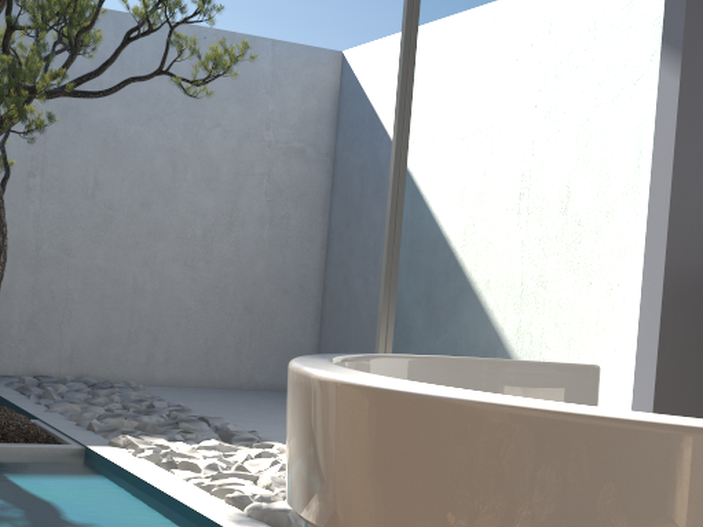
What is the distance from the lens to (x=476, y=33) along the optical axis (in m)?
3.53

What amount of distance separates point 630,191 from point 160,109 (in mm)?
5938

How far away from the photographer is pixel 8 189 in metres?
8.69

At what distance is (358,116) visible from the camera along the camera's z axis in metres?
9.49

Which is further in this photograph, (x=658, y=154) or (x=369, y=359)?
(x=658, y=154)

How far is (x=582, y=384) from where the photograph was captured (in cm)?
164

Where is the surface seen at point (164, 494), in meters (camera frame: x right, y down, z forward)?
(-0.70, 0.87, 4.53)

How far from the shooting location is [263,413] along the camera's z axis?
7745 millimetres

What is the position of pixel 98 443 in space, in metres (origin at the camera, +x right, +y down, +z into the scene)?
(-1.19, 0.85, 5.70)

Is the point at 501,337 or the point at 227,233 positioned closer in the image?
the point at 501,337

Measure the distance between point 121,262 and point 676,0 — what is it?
19.7 ft

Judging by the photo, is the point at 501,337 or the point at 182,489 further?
the point at 182,489

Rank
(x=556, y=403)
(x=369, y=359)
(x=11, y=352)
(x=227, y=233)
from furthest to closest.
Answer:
(x=227, y=233), (x=11, y=352), (x=369, y=359), (x=556, y=403)

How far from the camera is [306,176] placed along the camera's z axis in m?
9.72

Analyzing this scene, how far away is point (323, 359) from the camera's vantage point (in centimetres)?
120

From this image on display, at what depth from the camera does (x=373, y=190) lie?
360 inches

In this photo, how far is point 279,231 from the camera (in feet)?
31.6

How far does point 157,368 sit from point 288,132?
212 cm

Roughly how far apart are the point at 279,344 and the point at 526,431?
882 cm

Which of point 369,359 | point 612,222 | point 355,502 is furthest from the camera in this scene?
point 612,222

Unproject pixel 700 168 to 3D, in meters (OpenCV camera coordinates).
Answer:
(1.07, -0.29, 3.76)

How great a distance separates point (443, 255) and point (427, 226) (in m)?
0.10

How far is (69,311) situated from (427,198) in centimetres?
590
